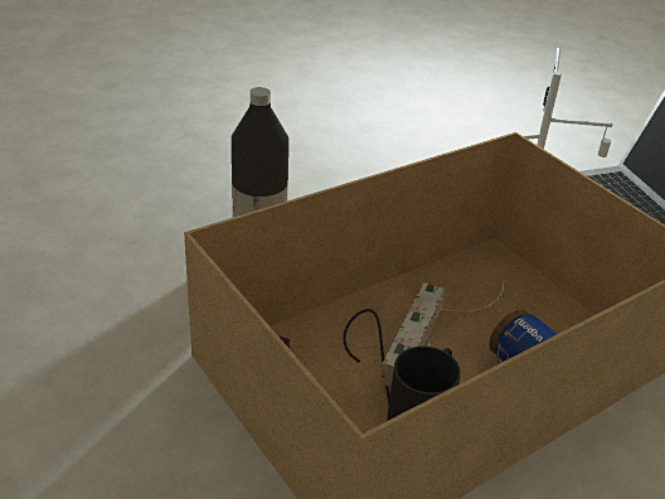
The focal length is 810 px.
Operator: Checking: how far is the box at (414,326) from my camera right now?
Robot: The box at (414,326) sits about 47.2 in away.
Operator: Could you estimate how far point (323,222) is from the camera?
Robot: I'd say 47.1 in.
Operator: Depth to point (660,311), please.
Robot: 42.4 in or so.
